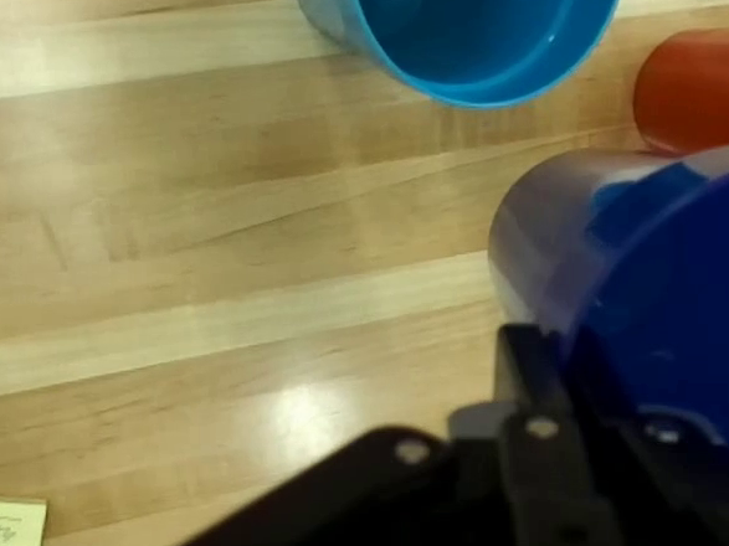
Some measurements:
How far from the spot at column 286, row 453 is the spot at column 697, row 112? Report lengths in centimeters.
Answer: about 25.7 centimeters
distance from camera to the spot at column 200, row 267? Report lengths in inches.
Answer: about 16.8 inches
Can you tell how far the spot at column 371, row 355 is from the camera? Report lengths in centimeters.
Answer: about 46.1 centimeters
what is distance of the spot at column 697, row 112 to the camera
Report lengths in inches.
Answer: about 15.7 inches
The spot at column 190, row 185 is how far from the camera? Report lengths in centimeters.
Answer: about 41.5 centimeters
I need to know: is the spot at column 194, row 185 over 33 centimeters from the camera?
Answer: yes
